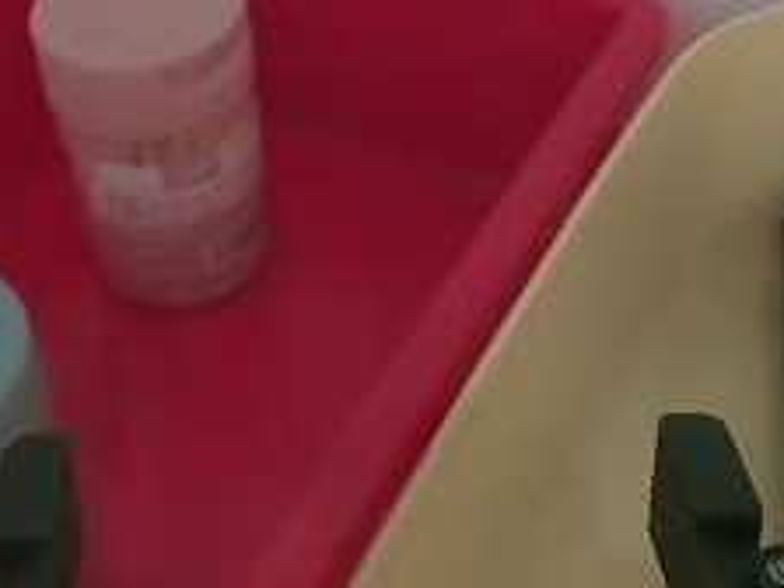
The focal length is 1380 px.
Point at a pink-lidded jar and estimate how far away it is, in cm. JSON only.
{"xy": [145, 26], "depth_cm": 31.2}
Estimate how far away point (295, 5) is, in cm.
38.0
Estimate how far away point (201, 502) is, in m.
0.312
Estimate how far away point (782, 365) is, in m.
0.325
